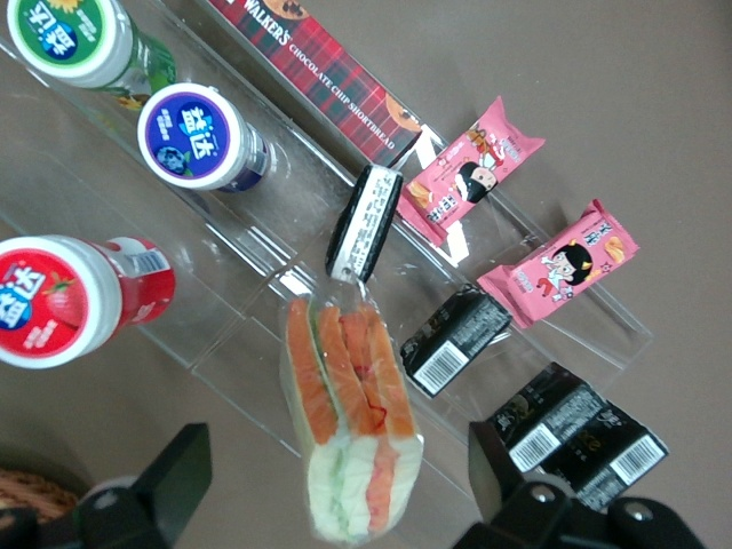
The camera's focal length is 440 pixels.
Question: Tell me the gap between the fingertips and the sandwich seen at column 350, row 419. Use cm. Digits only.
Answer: 1.5

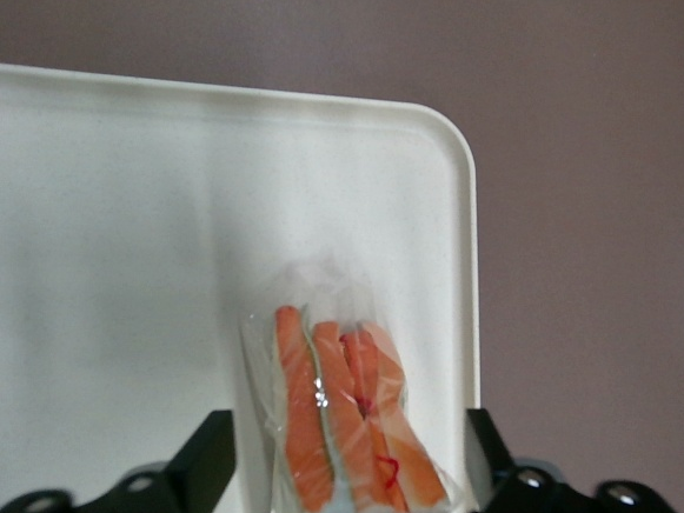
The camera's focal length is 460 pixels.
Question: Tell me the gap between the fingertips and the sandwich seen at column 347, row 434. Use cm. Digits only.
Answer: 1.2

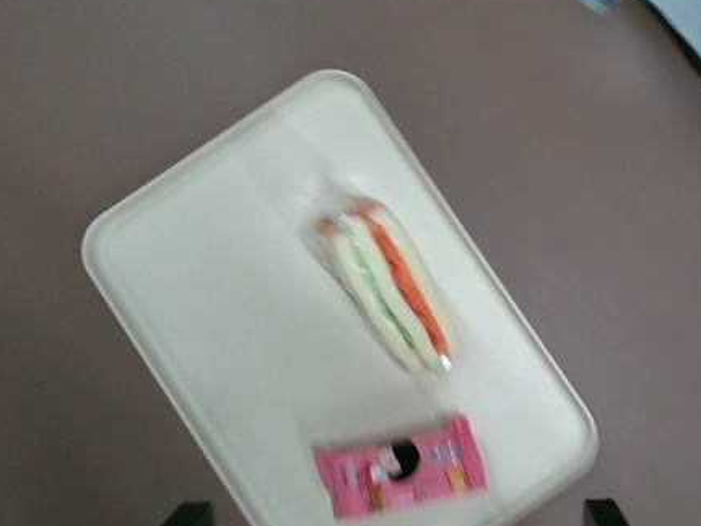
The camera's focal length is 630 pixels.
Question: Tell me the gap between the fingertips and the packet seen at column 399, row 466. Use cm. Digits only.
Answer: 32.0

